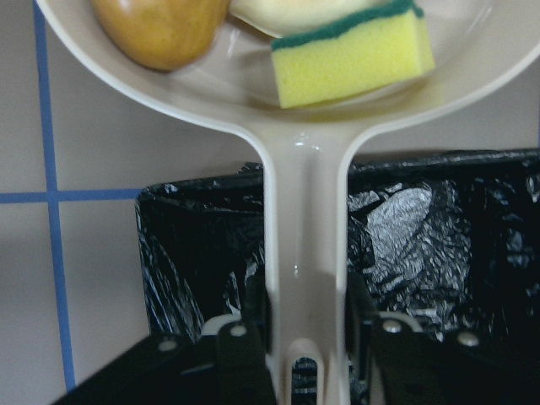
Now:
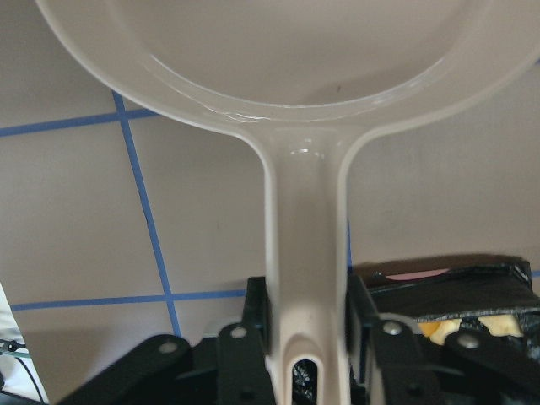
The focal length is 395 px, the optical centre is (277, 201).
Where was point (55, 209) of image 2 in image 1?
out of view
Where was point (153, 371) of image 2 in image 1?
on the gripper
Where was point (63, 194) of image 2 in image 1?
out of view
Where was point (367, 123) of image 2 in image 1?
moved
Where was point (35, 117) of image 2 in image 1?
out of view
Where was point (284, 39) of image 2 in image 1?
out of view
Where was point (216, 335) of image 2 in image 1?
on the gripper
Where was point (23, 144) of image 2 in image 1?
out of view
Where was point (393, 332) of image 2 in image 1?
on the gripper
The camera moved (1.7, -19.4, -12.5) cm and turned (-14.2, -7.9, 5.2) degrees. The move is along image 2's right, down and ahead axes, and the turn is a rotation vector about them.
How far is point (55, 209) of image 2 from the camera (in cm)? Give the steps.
In image 1: out of view, so can't triangulate
Depth by eye ≈ 47.9 cm
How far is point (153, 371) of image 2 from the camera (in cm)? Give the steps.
In image 1: it moves with the camera, so can't triangulate
Depth by eye ≈ 9.4 cm
